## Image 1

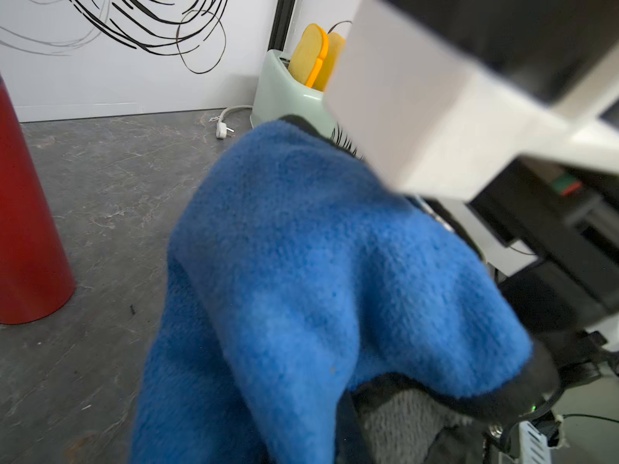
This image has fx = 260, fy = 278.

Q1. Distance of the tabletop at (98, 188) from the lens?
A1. 36.8 centimeters

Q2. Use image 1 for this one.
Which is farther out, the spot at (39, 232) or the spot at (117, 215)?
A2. the spot at (117, 215)

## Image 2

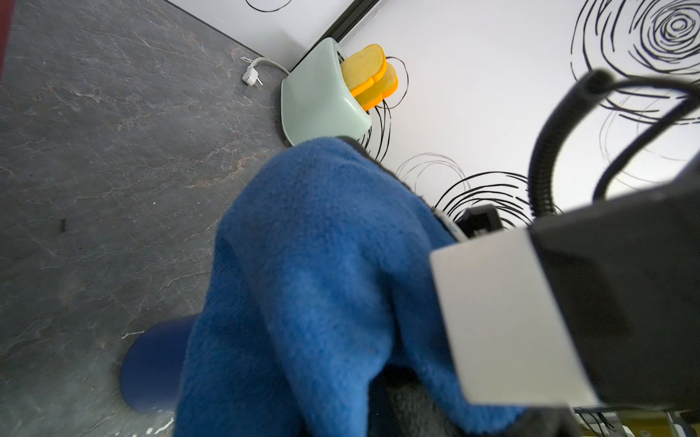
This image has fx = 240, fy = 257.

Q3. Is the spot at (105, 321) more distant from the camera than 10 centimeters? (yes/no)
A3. yes

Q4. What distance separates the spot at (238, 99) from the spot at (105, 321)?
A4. 38.7 centimeters

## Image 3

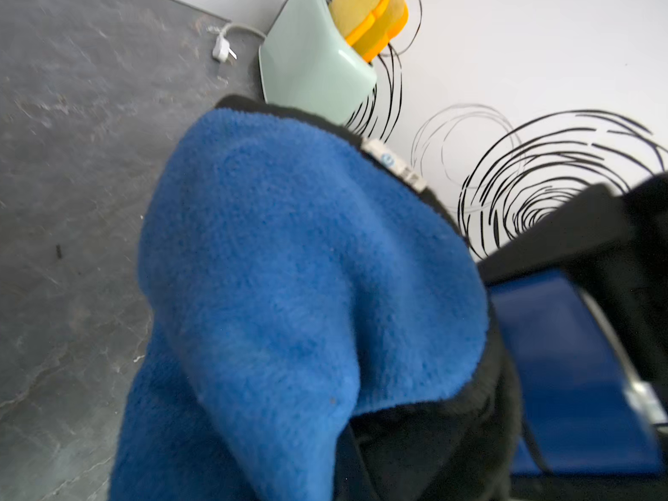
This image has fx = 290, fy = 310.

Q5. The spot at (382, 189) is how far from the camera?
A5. 8.4 centimeters

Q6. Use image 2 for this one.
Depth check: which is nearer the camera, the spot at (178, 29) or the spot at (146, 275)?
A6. the spot at (146, 275)

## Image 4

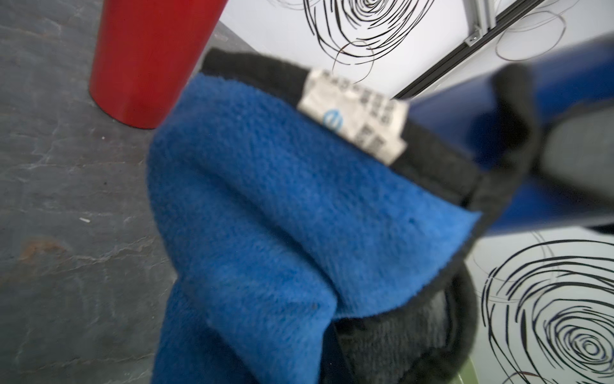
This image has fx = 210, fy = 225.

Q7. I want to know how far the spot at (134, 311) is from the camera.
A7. 15.3 centimeters

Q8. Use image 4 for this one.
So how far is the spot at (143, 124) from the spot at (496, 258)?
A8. 69.4 centimeters

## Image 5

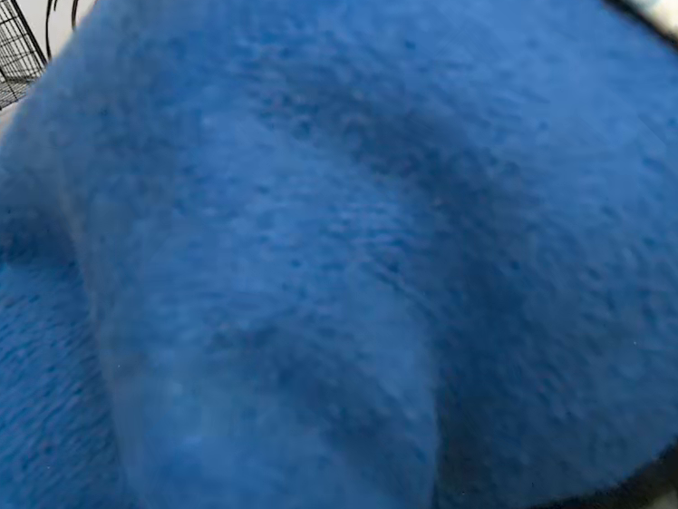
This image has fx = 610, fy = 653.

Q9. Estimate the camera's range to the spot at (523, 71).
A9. 6.1 centimeters

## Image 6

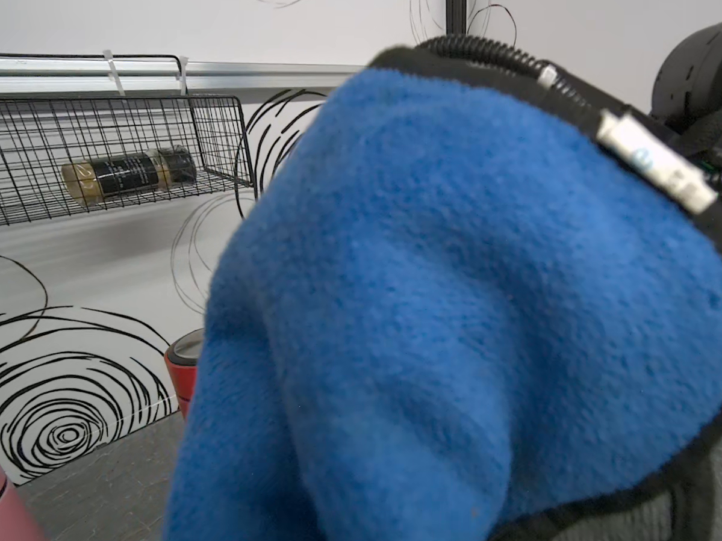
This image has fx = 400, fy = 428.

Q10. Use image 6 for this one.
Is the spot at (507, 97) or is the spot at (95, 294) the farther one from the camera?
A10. the spot at (95, 294)

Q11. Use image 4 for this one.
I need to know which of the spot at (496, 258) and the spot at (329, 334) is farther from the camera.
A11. the spot at (496, 258)

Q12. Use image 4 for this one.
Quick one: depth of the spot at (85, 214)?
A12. 15.6 centimeters

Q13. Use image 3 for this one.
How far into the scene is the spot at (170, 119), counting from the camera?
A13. 34.0 centimeters

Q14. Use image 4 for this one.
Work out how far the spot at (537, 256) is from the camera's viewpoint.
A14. 45.1 centimeters

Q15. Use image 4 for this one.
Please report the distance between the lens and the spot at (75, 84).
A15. 18.9 centimeters

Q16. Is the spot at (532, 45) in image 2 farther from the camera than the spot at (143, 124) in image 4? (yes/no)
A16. yes

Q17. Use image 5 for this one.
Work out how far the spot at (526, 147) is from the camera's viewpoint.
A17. 6.1 centimeters

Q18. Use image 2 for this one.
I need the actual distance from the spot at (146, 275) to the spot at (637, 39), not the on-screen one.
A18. 84.0 centimeters

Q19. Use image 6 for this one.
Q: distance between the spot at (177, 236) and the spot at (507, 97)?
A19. 62.9 centimeters

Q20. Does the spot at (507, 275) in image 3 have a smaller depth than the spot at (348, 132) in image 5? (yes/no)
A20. no

